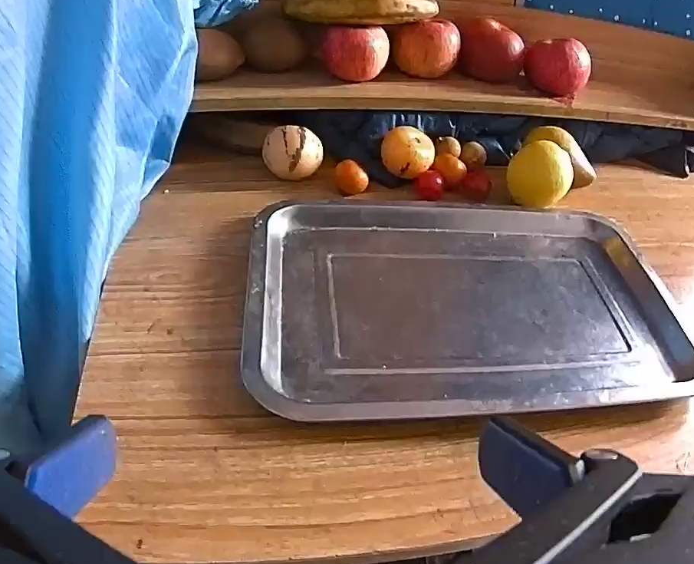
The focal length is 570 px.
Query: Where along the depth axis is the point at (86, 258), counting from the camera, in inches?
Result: Maybe 12.3 in.
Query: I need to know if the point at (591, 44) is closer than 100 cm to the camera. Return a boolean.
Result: true
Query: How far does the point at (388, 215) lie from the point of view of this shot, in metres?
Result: 0.427 m or so.
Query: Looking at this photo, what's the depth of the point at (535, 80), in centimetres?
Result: The depth is 52.1 cm.
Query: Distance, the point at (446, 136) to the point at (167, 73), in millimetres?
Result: The distance is about 255 mm.
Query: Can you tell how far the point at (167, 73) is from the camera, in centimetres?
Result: About 40.2 cm.
